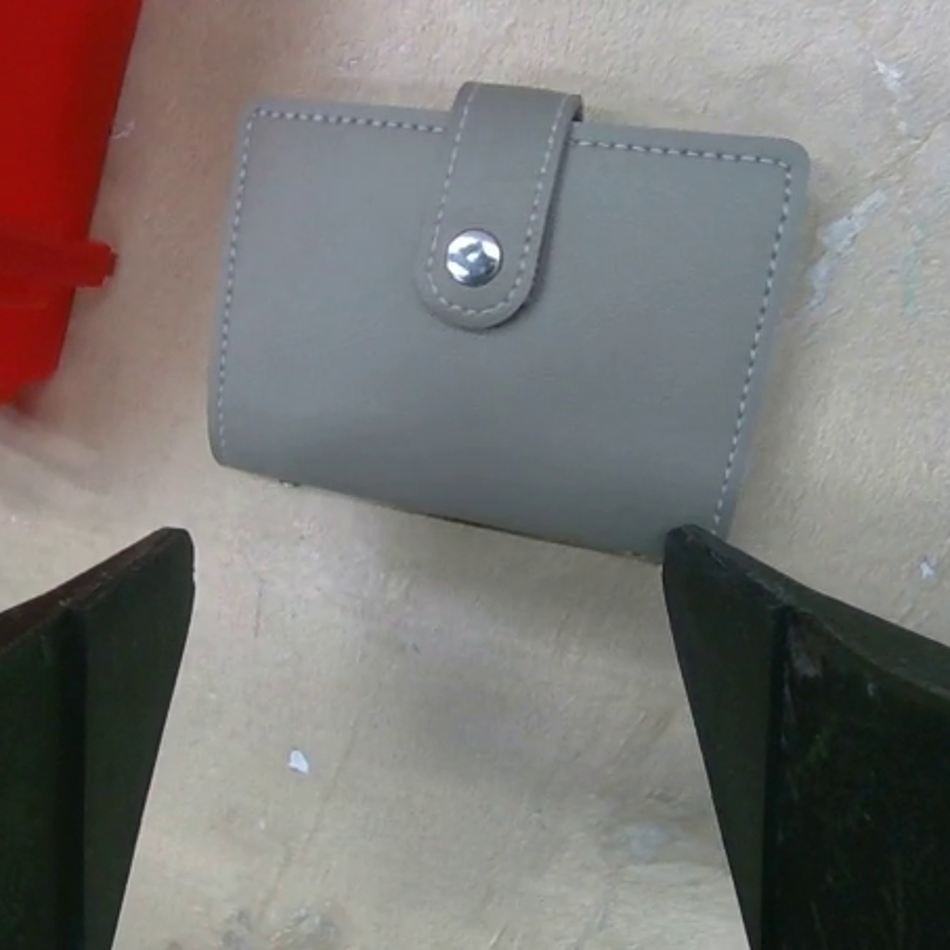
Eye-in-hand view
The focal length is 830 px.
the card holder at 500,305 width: 0.105 m.
